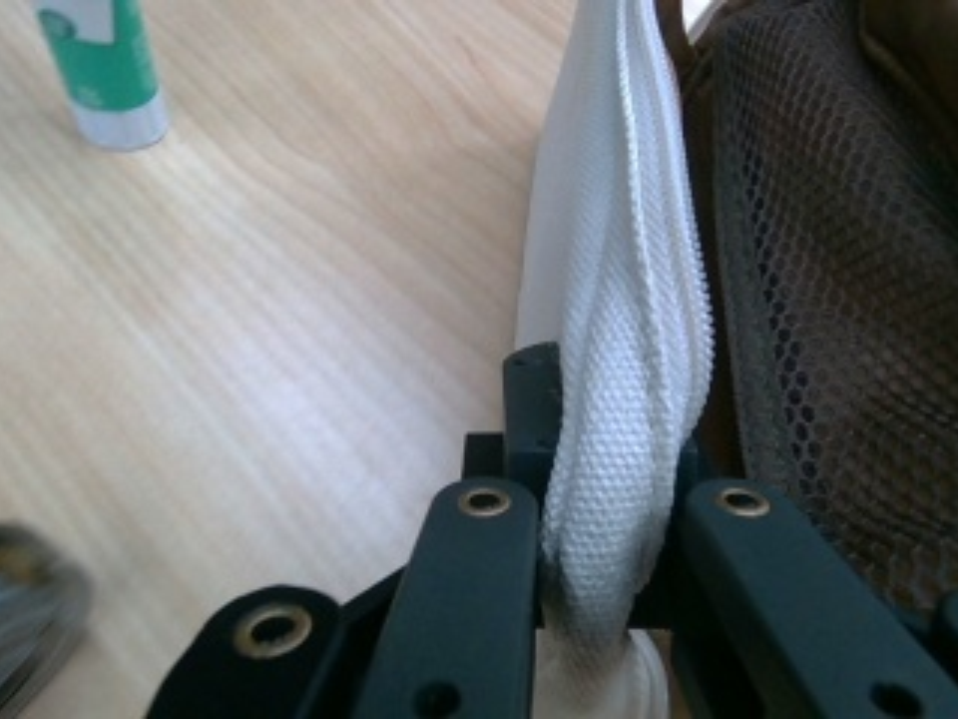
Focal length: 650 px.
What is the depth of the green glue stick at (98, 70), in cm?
17.3
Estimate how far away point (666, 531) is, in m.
0.08
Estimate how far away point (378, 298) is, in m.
0.19
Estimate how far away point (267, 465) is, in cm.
15.9
